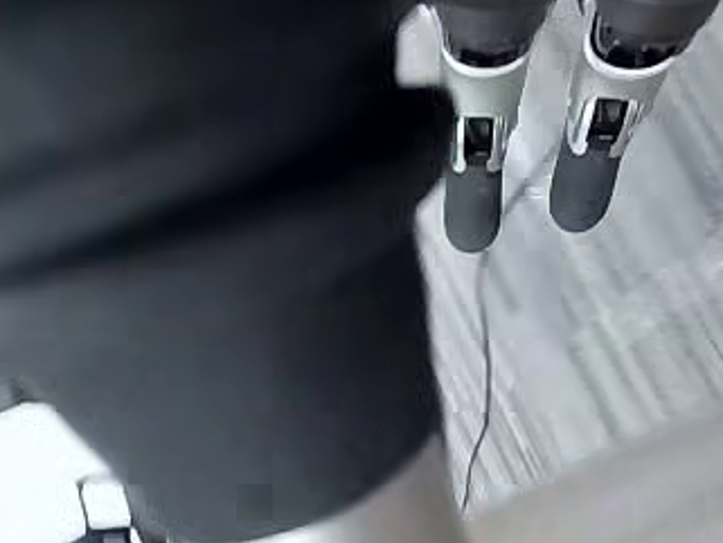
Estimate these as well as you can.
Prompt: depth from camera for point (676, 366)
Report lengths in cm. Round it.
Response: roughly 79 cm

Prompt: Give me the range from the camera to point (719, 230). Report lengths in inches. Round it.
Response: roughly 29 in

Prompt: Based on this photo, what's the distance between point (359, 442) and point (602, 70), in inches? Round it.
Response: roughly 3 in

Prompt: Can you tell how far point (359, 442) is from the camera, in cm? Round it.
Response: roughly 6 cm

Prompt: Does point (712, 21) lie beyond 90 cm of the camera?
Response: no

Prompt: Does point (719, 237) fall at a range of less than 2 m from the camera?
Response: yes

